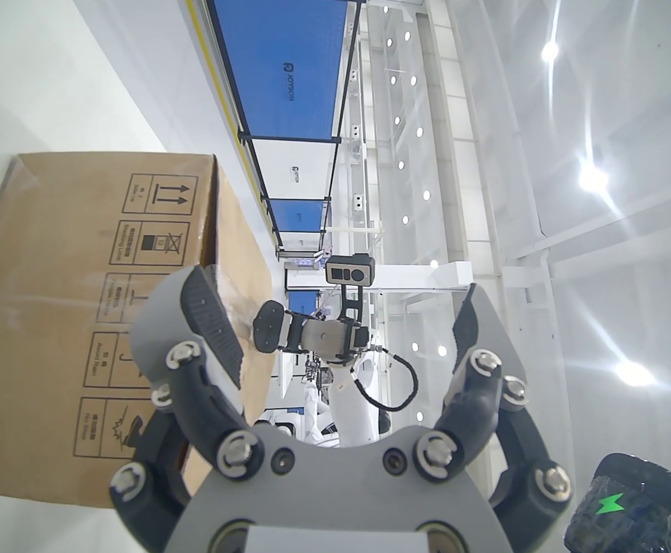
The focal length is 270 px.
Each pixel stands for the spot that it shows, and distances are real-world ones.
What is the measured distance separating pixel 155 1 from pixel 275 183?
8.532ft

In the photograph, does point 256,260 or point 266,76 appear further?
point 266,76

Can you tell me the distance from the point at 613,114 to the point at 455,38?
13.975 feet

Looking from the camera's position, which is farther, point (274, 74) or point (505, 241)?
point (505, 241)

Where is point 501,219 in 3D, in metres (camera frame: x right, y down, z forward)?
(3.218, -1.116, 5.041)

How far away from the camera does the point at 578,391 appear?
3564 mm

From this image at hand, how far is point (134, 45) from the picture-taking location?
3.779 feet

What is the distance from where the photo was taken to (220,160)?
7.841 feet

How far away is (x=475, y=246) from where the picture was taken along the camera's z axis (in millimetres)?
5188

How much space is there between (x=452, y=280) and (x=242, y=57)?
494.7cm

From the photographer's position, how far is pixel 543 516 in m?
0.054

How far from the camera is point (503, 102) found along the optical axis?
472.1 centimetres

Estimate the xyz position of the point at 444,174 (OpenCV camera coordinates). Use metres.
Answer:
(2.480, -2.338, 5.953)

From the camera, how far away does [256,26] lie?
188.5 cm

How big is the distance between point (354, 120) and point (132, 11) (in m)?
6.439

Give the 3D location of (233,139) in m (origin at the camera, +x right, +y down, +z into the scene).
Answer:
(-1.060, -1.422, 2.707)

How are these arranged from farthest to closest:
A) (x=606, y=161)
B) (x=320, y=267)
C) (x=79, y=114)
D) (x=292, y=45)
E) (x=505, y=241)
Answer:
1. (x=320, y=267)
2. (x=505, y=241)
3. (x=606, y=161)
4. (x=292, y=45)
5. (x=79, y=114)

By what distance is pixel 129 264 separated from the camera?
0.173 meters

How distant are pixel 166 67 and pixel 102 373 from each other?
77.96 inches

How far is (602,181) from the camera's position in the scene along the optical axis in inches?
127.60

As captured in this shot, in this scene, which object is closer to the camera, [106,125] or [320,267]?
[106,125]

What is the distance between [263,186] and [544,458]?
13.889 feet

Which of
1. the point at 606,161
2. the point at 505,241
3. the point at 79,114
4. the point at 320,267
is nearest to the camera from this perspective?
the point at 79,114
